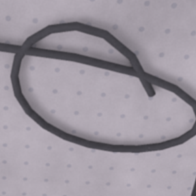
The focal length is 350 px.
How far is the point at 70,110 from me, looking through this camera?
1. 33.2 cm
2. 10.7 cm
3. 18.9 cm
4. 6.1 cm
3

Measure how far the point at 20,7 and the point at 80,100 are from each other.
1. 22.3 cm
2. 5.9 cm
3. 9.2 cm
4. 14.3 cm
2

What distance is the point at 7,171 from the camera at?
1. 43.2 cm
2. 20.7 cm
2

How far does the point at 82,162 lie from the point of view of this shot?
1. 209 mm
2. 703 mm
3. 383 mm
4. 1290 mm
1

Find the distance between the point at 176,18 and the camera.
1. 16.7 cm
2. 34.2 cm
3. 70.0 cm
1

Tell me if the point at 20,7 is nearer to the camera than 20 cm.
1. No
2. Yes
2

